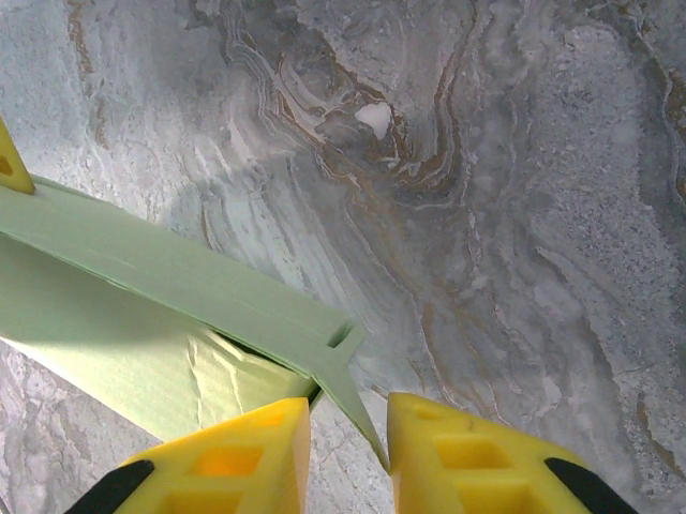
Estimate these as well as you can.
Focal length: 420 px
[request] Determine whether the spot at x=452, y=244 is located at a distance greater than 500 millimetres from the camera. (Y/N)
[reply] N
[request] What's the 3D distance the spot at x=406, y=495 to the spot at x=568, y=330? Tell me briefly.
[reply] Just about 163 millimetres.
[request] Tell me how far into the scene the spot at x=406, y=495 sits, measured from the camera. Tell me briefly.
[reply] The camera is 70 millimetres from the spot at x=406, y=495.
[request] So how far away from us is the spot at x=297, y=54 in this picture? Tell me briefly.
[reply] Somewhere near 245 millimetres.
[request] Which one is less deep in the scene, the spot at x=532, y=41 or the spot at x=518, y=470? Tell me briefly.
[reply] the spot at x=518, y=470
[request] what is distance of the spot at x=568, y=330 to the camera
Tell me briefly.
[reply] Approximately 200 millimetres.
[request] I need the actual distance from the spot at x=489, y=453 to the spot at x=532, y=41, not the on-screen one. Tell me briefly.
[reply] Somewhere around 231 millimetres.
